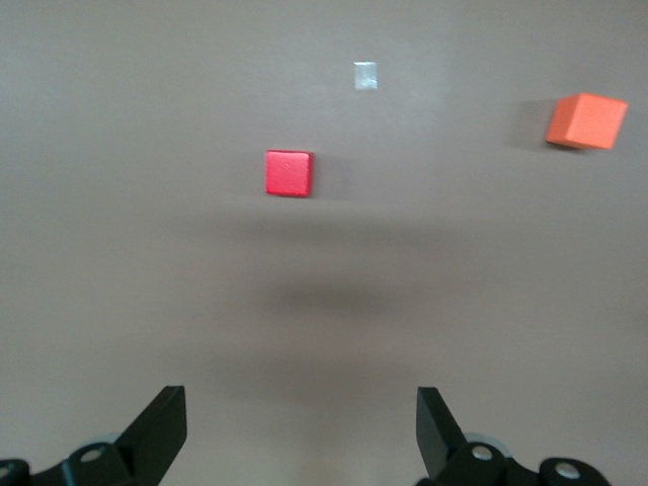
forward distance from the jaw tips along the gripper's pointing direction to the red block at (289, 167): 29 centimetres
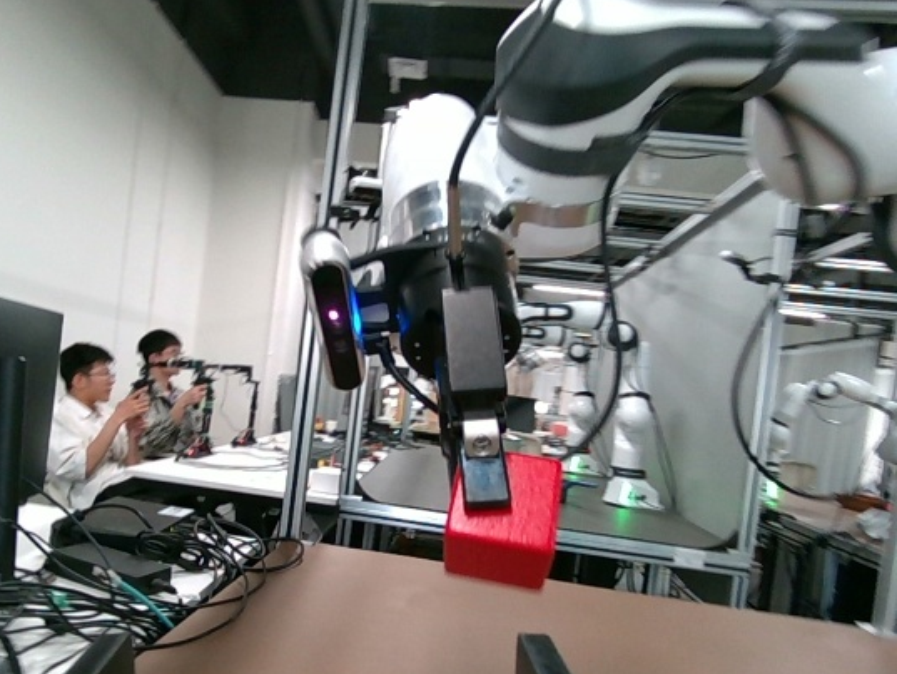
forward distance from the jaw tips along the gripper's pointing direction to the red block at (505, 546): 19 centimetres
